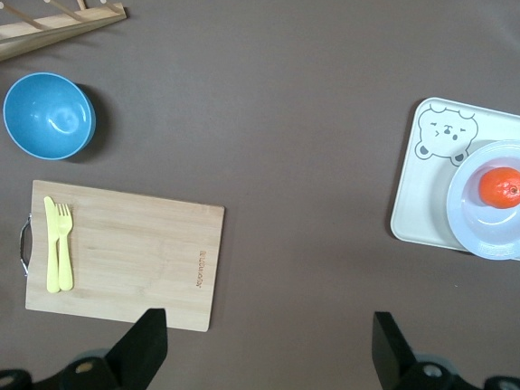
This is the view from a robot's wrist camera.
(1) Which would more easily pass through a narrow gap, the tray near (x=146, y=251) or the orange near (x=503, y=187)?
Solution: the orange
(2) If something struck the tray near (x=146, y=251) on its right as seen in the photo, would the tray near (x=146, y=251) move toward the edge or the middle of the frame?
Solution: the edge
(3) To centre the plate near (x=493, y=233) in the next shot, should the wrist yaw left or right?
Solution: right
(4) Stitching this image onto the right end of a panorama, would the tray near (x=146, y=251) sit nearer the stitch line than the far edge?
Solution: yes
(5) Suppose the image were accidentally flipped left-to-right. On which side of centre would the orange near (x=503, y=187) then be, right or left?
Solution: left
